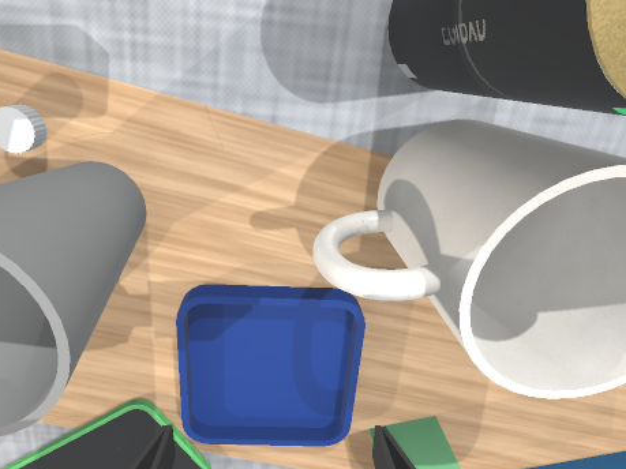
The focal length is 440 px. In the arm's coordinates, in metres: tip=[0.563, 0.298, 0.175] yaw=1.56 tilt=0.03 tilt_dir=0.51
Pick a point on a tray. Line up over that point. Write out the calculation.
Tray: pixel (269, 364)
Going straight down, the gripper lands at: (272, 280)
Offset right in the image ≈ -0.001 m
Offset up in the image ≈ -0.052 m
Image right, in the arm's axes = (cos(yaw), sin(yaw)) = (cos(1.56), sin(1.56)) = (0.011, 1.000)
Image up, in the arm's axes = (-sin(yaw), cos(yaw)) = (-1.000, 0.011)
Move = offset right × image right + offset up × image up = -0.001 × (0.011, 1.000) + (-0.052) × (-1.000, 0.011) = (0.052, -0.002) m
Goal = tip + move = (0.563, 0.298) + (0.052, -0.002) = (0.615, 0.296) m
Distance to move = √(0.052² + (-0.002)²) = 0.052 m
Lined up already (within 0.02 m)? 0.052 ≥ 0.02, so no
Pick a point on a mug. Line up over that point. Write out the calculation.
Mug: pixel (532, 276)
Going straight down, the gripper lands at: (272, 280)
Offset right in the image ≈ 0.111 m
Offset up in the image ≈ 0.022 m
Image right, in the arm's axes = (cos(yaw), sin(yaw)) = (cos(1.56), sin(1.56)) = (0.011, 1.000)
Image up, in the arm's axes = (-sin(yaw), cos(yaw)) = (-1.000, 0.011)
Move = offset right × image right + offset up × image up = 0.111 × (0.011, 1.000) + 0.022 × (-1.000, 0.011) = (-0.021, 0.111) m
Goal = tip + move = (0.563, 0.298) + (-0.021, 0.111) = (0.542, 0.409) m
Distance to move = √((-0.021)² + 0.111²) = 0.113 m
Lined up already (within 0.02 m)? 0.113 ≥ 0.02, so no
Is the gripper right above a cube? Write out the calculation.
Cube: pixel (433, 461)
Going straight down, the gripper lands at: (272, 280)
Offset right in the image ≈ 0.089 m
Offset up in the image ≈ -0.097 m
Image right, in the arm's axes = (cos(yaw), sin(yaw)) = (cos(1.56), sin(1.56)) = (0.011, 1.000)
Image up, in the arm's axes = (-sin(yaw), cos(yaw)) = (-1.000, 0.011)
Move = offset right × image right + offset up × image up = 0.089 × (0.011, 1.000) + (-0.097) × (-1.000, 0.011) = (0.098, 0.088) m
Goal = tip + move = (0.563, 0.298) + (0.098, 0.088) = (0.661, 0.386) m
Distance to move = √(0.098² + 0.088²) = 0.132 m
Lined up (within 0.02 m)? 0.132 ≥ 0.02, so no
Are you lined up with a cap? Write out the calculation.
Cap: pixel (17, 128)
Going straight down, the gripper lands at: (272, 280)
Offset right in the image ≈ -0.110 m
Offset up in the image ≈ 0.079 m
Image right, in the arm's axes = (cos(yaw), sin(yaw)) = (cos(1.56), sin(1.56)) = (0.011, 1.000)
Image up, in the arm's axes = (-sin(yaw), cos(yaw)) = (-1.000, 0.011)
Move = offset right × image right + offset up × image up = -0.110 × (0.011, 1.000) + 0.079 × (-1.000, 0.011) = (-0.080, -0.109) m
Goal = tip + move = (0.563, 0.298) + (-0.080, -0.109) = (0.483, 0.189) m
Distance to move = √((-0.080)² + (-0.109)²) = 0.135 m
Lined up (within 0.02 m)? 0.135 ≥ 0.02, so no
